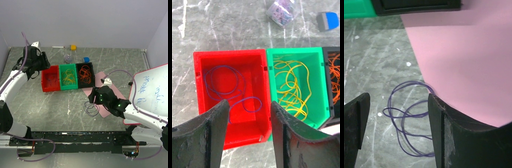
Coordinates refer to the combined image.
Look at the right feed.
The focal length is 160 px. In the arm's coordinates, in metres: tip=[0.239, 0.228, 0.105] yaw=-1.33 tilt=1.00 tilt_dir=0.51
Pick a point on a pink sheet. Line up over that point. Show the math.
Pink sheet: pixel (486, 59)
Where the gripper would land: (426, 95)
Offset right in the image ≈ 0.081 m
Offset up in the image ≈ 0.046 m
Image right, in the arm's axes = (cos(yaw), sin(yaw)) = (cos(-1.33), sin(-1.33)) = (0.238, -0.971)
Image up, in the arm's axes = (-sin(yaw), cos(yaw)) = (0.971, 0.238)
Move = offset right × image right + offset up × image up = 0.081 × (0.238, -0.971) + 0.046 × (0.971, 0.238) = (0.064, -0.068) m
Goal = tip + move = (0.239, 0.228) + (0.064, -0.068) = (0.303, 0.160) m
Length of the move = √(0.064² + (-0.068)²) = 0.093 m
Lined up before moving (within 0.02 m)? 0.093 ≥ 0.02, so no
